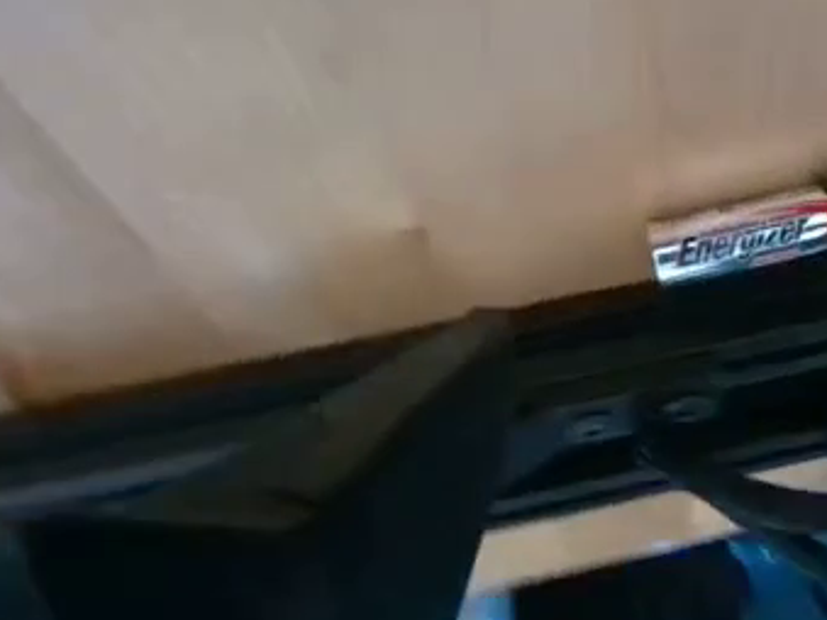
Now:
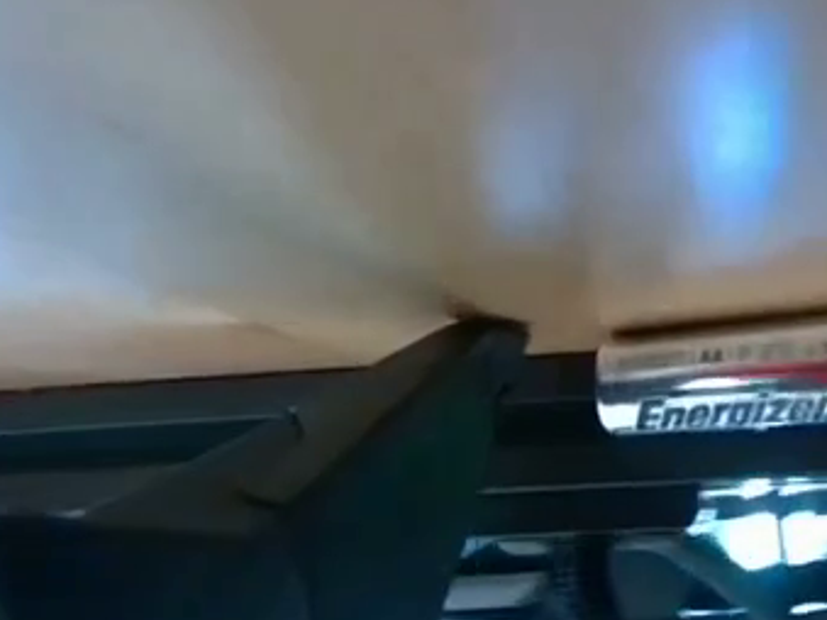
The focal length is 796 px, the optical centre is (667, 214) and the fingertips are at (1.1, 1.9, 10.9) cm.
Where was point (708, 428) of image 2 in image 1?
[728, 262]
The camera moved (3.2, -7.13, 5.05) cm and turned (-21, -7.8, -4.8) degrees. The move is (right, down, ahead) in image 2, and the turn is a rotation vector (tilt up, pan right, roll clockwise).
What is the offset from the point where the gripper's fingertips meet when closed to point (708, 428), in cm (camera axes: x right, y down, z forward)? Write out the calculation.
Same point in image 1: (728, 262)
Lens distortion: small
Corrected for the turn = (728, 262) rotated by (21, 7.8, 4.8) degrees = (854, -30)
Parallax in y = -30 − 428 = -458 px
Pixels from centre = -30 − 214 = -244 px
Depth = (focal length × move down − pixels from centre × move ahead) / parallax = (796 × (-7.13) − (-244) × 5.05) / (-458) = (-5675.48 − (-1232.2)) / (-458) = -4443.28 / (-458) = 9.7 cm
Right of the camera = (x − centre x) × depth / focal length = (708 − 667) × 9.7 / 796 = 0.5 cm
Down from the camera = (y − centre y) × depth / focal length = (428 − 214) × 9.7 / 796 = 2.6 cm
From the fingertips = (right, down, depth) − fingertips = (0.5, 2.6, 9.7) − (1.1, 1.9, 10.9) = (-0.6, 0.7, -1.2) cm
Is that point where the fingertips would close? yes
